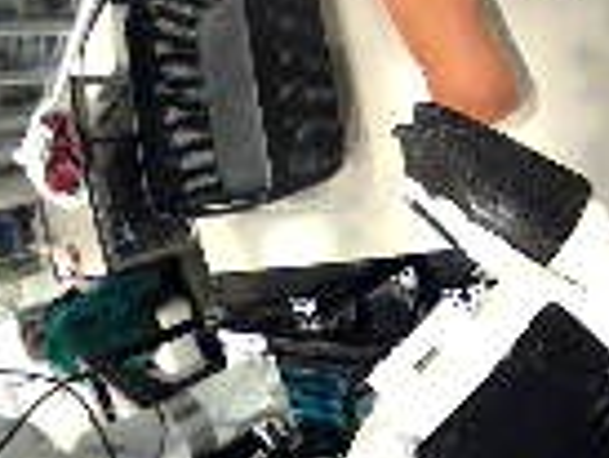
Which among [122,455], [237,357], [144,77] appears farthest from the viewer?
[237,357]

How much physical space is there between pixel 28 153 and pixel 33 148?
4.3 centimetres

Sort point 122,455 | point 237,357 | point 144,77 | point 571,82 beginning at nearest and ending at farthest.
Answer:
point 571,82 → point 122,455 → point 144,77 → point 237,357

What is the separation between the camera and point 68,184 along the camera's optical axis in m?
1.384

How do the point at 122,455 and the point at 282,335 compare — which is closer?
the point at 122,455

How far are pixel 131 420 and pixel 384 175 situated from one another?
1.514 ft

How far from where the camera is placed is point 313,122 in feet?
1.176

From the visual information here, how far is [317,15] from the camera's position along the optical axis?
1.220 feet

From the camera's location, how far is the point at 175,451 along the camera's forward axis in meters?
0.391

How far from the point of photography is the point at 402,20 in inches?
10.14

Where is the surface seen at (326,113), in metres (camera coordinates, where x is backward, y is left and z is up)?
(-0.381, -0.027, 0.136)

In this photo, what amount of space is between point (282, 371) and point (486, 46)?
1.627 feet

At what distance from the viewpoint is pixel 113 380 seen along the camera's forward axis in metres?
0.855

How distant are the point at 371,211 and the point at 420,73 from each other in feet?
0.562

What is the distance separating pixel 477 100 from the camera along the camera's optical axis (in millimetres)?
233

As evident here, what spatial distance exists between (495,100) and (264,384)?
19.54 inches

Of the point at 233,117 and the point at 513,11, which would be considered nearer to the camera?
the point at 513,11

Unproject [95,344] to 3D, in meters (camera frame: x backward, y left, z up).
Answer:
(-1.676, 1.188, -0.681)

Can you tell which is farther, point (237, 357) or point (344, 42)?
point (237, 357)

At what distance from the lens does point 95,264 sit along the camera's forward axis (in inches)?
58.65

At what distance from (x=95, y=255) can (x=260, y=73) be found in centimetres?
154.3

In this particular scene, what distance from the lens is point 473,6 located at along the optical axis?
8.62 inches

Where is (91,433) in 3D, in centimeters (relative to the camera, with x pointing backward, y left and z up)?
(-35.1, 27.6, -27.4)
